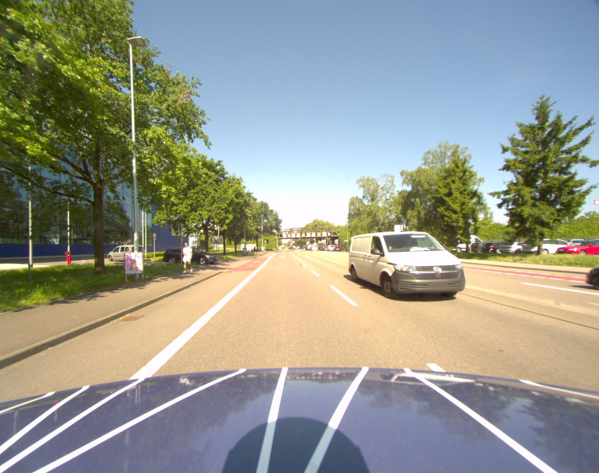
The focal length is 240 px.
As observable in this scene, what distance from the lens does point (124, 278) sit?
10.9 m

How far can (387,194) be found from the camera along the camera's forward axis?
200ft

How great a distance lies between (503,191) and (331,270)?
711 inches

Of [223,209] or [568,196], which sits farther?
[223,209]

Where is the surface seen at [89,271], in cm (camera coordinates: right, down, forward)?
(-1394, 231, 1477)

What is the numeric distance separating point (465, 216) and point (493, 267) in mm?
9559

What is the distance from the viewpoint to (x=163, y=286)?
9.55 meters

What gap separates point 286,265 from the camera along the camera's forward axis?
20.4 metres

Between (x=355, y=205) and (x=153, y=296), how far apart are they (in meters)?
54.6

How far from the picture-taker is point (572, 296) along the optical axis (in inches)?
307

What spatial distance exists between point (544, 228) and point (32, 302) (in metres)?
30.4

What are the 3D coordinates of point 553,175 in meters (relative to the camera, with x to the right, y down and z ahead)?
(20.59, -4.92, 21.06)

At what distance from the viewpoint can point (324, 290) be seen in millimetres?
8776

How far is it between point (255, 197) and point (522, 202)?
93.6ft

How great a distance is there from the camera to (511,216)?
21881mm

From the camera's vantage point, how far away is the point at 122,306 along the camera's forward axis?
6.39 m

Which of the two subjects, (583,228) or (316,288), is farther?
(583,228)

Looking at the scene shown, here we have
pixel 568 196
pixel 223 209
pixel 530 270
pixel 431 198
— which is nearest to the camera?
pixel 530 270

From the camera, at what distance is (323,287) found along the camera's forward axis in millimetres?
9341

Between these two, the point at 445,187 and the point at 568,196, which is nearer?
the point at 568,196

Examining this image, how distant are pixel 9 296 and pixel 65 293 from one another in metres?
2.37

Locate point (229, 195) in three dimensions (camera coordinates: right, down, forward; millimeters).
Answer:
(-8558, -4870, 28405)

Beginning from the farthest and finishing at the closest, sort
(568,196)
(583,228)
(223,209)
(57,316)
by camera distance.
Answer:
(583,228) → (223,209) → (568,196) → (57,316)
